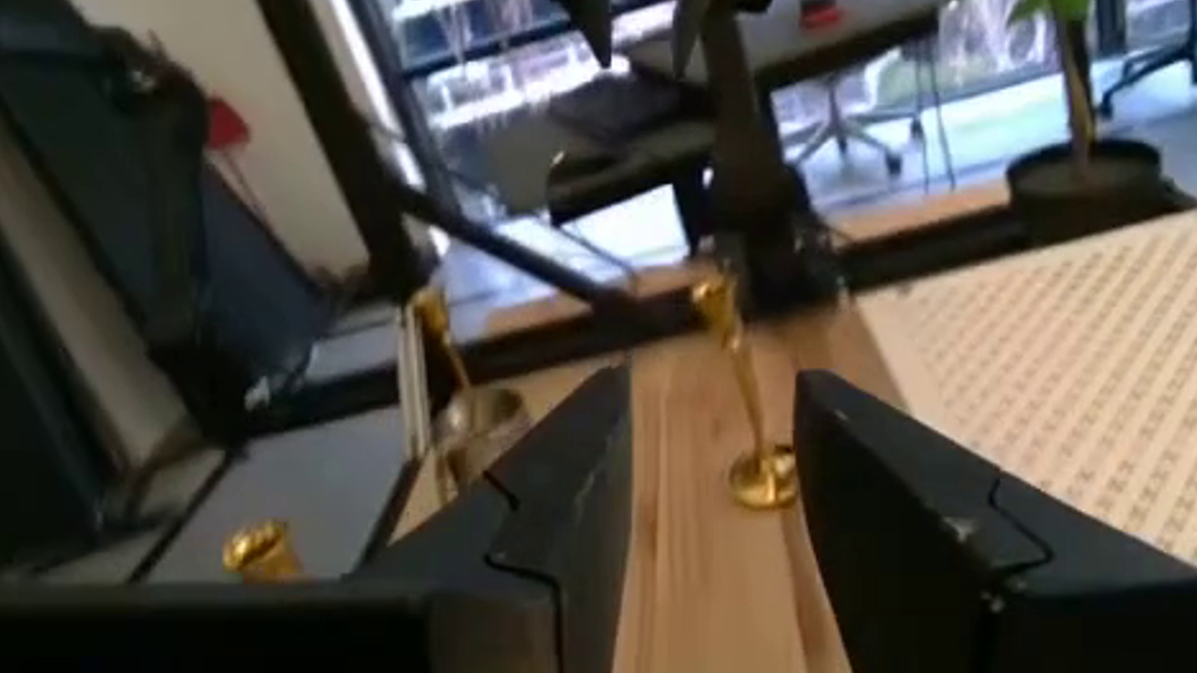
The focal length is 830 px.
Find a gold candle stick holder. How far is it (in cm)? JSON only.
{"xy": [766, 469], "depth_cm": 60.5}
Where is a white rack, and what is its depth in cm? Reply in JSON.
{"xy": [1185, 362], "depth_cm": 35.9}
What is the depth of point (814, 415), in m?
0.094
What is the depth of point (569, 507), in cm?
6.8
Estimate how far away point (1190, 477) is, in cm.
30.2
